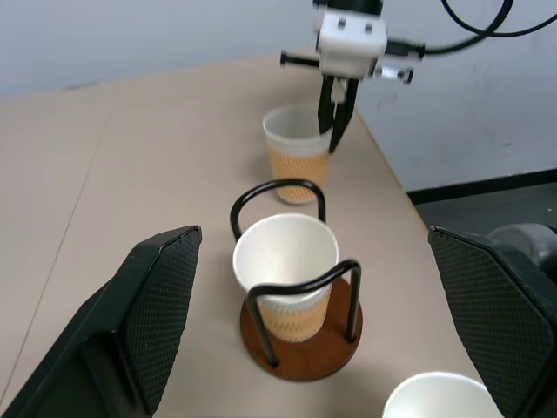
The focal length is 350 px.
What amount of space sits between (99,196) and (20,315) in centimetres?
16.2

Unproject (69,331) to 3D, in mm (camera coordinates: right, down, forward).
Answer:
(-37, 21, 59)

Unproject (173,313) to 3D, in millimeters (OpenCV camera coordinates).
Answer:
(-25, 24, 80)

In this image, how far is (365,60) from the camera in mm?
244

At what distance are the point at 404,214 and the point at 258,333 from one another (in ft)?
0.717

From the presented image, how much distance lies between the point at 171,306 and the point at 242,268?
163 mm

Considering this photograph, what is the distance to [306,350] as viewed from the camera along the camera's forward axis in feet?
0.908

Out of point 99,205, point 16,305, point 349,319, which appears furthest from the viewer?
point 99,205

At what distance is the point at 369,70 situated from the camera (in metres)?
0.255

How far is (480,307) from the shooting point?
0.078 meters

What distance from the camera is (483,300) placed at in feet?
0.250

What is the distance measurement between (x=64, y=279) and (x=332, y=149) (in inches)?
12.28

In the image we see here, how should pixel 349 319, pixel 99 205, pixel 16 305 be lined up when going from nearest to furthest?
pixel 349 319
pixel 16 305
pixel 99 205

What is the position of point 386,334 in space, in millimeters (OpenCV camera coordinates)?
(92, 105, 288)

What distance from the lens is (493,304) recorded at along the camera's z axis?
0.073 m

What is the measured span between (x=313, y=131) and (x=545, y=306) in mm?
328

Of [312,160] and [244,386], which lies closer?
[244,386]

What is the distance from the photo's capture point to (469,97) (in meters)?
0.924

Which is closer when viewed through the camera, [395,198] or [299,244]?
[299,244]

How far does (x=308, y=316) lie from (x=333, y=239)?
0.056 m

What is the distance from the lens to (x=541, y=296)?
6.2 cm

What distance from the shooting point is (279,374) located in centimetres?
26.9
